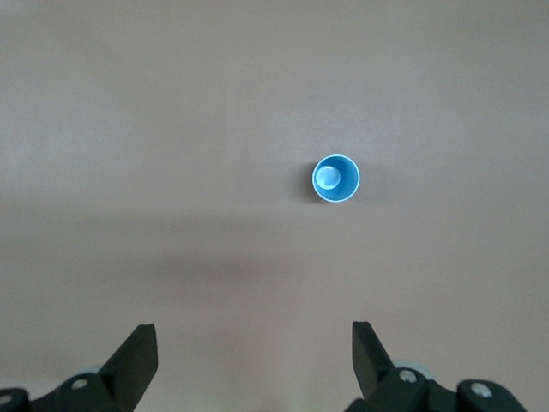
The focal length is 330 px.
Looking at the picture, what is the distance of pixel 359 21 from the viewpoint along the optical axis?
620mm

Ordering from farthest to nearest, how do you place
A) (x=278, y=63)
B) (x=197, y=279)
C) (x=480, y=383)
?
(x=197, y=279) → (x=278, y=63) → (x=480, y=383)

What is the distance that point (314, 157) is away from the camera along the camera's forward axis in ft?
2.13

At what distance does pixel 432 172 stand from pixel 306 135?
25.7 centimetres

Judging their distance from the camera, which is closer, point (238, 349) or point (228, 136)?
point (228, 136)

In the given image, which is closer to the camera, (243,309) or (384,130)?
(384,130)

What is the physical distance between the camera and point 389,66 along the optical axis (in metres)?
0.63

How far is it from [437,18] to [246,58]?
1.195 ft

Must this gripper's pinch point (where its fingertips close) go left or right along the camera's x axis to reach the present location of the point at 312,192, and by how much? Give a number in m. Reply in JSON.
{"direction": "right", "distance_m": 0.082}

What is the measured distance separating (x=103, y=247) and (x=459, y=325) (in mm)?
749

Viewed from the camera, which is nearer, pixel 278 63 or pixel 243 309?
pixel 278 63

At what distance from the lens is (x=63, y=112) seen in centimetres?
65.7

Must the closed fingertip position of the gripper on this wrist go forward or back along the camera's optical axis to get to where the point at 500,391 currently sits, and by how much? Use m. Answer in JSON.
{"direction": "back", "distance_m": 0.070}

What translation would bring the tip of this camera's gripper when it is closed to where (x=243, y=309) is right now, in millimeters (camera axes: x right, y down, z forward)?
(-58, 151, 522)

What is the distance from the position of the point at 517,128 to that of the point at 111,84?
0.79 m

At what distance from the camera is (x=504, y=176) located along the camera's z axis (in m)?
0.64

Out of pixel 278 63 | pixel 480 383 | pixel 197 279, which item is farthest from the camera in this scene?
pixel 197 279

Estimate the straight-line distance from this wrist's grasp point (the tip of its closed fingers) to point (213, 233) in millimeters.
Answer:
522

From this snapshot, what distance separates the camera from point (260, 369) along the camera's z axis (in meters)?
0.70

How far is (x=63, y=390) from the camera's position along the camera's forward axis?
101 mm

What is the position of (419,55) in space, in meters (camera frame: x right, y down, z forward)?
(0.271, -0.287, 0.623)

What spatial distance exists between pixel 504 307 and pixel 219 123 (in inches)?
26.90

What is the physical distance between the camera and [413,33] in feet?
2.03

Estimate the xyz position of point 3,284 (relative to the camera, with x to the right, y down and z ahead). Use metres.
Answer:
(-0.580, 0.164, 0.697)

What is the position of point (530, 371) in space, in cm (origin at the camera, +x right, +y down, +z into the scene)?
(52.3, 33.8, 67.9)

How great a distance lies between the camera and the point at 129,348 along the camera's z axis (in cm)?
12.4

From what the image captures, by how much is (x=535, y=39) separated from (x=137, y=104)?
76.3cm
